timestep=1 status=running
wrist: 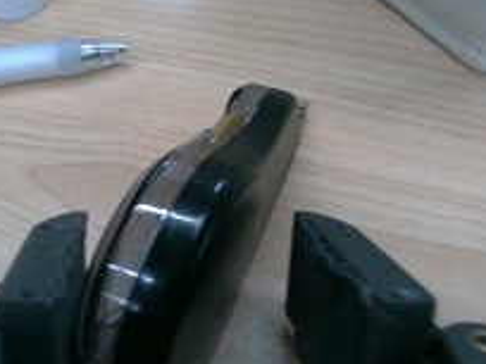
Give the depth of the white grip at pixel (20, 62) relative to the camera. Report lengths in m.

~0.155m

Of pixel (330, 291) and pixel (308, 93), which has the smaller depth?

Pixel (330, 291)

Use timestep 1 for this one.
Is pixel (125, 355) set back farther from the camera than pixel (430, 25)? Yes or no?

No

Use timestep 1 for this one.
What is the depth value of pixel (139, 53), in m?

~0.172m

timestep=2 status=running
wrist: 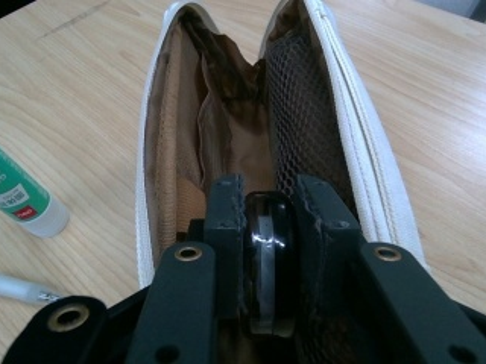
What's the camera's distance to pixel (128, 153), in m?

~0.255m

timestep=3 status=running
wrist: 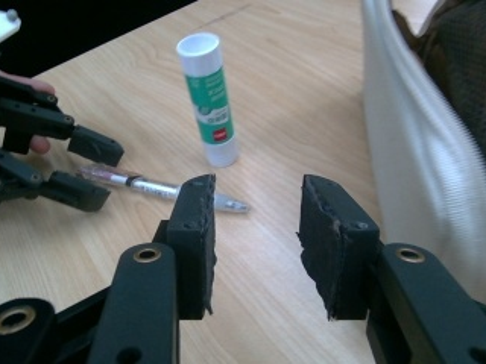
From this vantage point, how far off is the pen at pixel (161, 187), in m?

~0.240m

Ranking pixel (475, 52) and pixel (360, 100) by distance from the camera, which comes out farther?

Pixel (360, 100)

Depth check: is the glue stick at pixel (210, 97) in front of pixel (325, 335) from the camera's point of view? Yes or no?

No

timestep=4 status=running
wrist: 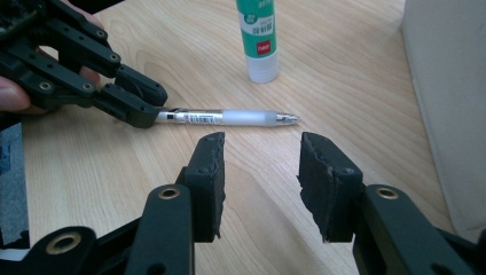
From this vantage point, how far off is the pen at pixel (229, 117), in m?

~0.179m

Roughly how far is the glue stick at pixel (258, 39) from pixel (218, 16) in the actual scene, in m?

~0.135m

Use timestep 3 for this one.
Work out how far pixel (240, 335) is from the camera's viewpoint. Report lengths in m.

~0.177m

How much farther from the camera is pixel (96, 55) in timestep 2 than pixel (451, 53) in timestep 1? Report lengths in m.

0.149m

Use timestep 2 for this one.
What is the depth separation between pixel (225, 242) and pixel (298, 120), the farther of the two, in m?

~0.083m

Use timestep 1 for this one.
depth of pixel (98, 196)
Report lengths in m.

~0.134m

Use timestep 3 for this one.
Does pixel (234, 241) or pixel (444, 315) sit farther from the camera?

Pixel (234, 241)

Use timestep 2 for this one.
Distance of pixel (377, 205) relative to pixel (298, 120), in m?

~0.074m

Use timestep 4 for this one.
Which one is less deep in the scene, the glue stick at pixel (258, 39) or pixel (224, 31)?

The glue stick at pixel (258, 39)

